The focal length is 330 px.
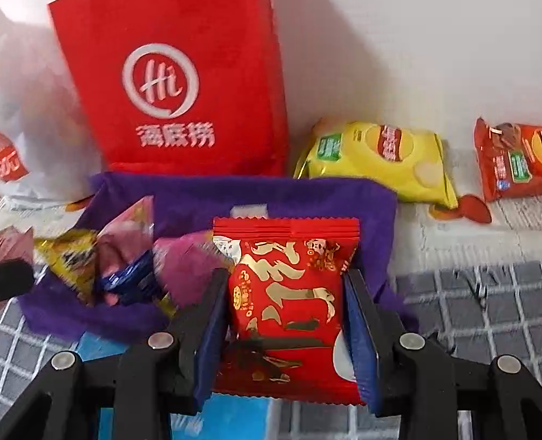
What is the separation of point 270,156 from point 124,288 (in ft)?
0.654

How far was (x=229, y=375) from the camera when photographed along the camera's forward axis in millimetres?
100

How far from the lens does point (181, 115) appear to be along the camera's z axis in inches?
12.81

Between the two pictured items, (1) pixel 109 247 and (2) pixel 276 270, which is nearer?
(2) pixel 276 270

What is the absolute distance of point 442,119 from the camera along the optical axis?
0.399 metres

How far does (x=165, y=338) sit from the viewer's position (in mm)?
80

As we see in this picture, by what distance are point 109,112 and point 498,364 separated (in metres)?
0.395

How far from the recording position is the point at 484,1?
0.887ft

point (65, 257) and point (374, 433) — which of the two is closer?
point (374, 433)

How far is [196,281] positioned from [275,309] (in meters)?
0.157

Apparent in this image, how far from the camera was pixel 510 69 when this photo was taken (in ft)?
1.064

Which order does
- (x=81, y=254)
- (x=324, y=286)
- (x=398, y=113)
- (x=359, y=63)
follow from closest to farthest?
(x=324, y=286)
(x=81, y=254)
(x=359, y=63)
(x=398, y=113)

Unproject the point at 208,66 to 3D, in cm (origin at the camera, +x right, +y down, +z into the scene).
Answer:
(-6.0, -14.1, 28.0)

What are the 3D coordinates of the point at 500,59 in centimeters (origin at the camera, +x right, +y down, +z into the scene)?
(29.9, -20.4, 31.9)

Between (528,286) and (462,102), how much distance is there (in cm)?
25.9

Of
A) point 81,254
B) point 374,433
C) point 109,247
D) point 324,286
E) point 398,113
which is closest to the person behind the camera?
point 324,286

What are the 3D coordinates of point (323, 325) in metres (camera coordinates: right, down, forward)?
(0.016, 0.032, 0.097)

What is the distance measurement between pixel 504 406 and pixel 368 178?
30.3 cm

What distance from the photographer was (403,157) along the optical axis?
360 mm

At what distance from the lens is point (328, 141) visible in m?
0.376

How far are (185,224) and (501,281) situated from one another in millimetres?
339

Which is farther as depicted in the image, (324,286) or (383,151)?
(383,151)

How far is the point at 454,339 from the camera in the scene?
237 millimetres
